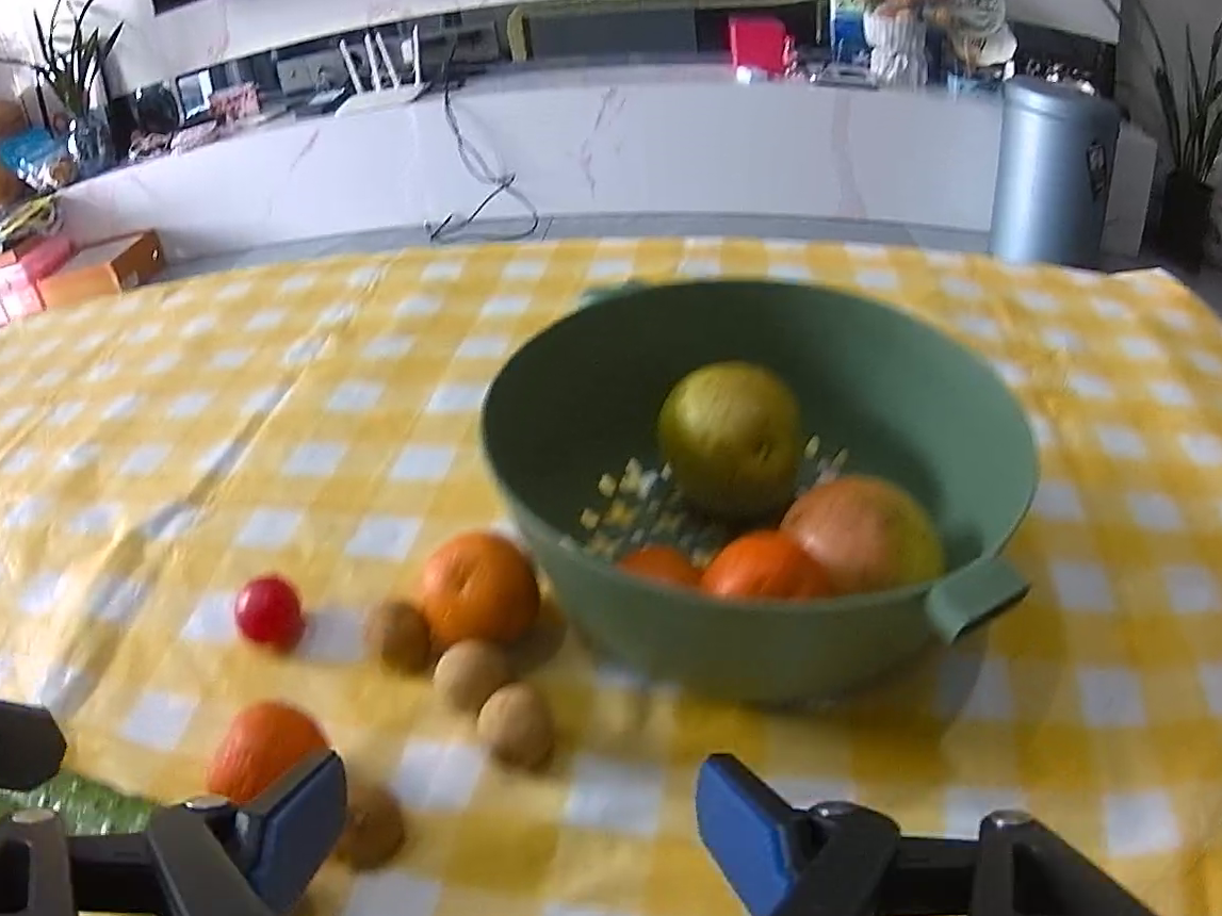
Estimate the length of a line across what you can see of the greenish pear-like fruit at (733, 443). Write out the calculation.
True size ~ 5.6 cm
Endpoints: (667, 466), (801, 421)
Size in pixels = sqrt((801 - 667)**2 + (466 - 421)**2) = 141 px
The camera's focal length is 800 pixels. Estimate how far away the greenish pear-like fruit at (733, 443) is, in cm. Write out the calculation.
Depth = focal length * true size / size in pixels = 800 * 5.6 / 141 = 31.8 cm
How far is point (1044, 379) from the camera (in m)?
0.38
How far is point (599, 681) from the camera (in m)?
0.29
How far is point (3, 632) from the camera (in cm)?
35.4
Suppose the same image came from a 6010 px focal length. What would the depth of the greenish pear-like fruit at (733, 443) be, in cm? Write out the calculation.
Depth = focal length * true size / size in pixels = 6010 * 5.6 / 141 = 238.7 cm
